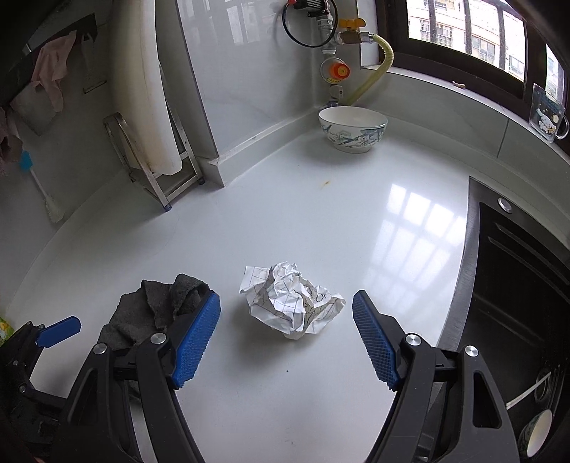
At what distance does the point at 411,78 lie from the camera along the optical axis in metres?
0.271

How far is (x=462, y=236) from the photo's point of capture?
0.204m

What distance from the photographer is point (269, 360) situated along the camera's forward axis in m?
0.155

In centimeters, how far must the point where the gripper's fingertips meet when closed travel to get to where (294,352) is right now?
5.8

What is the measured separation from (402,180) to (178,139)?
0.329 meters

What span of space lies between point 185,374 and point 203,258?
17.4 centimetres

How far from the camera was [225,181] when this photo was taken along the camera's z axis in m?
0.305

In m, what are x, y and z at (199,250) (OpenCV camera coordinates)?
(-0.099, 0.008, 0.237)

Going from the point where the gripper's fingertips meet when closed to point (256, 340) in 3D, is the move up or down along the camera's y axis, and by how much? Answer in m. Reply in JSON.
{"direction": "down", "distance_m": 0.044}

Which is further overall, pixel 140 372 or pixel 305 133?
pixel 305 133

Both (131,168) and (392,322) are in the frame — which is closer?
(392,322)

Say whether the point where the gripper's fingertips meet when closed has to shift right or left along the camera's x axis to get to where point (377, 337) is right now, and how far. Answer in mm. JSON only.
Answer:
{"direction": "right", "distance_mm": 37}

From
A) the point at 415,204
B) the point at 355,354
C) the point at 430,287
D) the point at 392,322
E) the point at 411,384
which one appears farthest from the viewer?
the point at 415,204

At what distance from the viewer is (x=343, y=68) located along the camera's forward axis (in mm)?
287

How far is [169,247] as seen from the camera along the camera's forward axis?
245 mm

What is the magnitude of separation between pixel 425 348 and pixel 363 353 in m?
0.096

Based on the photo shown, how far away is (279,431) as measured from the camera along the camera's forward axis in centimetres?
11.7

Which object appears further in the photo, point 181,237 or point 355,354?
point 181,237

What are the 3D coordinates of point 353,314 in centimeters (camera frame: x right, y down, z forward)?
(3.8, 4.0, 11.3)

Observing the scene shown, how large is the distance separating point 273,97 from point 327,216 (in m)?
0.233

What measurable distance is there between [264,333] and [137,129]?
25.7cm

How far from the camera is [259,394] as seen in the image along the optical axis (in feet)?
0.452

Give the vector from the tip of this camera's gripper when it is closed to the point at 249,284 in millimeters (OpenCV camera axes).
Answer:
(-29, -5, 34)

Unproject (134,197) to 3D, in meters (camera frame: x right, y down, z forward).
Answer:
(-0.293, -0.088, 0.342)

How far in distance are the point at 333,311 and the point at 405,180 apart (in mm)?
231

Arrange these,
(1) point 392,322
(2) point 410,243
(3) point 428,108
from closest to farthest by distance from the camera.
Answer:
(1) point 392,322, (2) point 410,243, (3) point 428,108

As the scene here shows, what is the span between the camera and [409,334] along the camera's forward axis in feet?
0.241
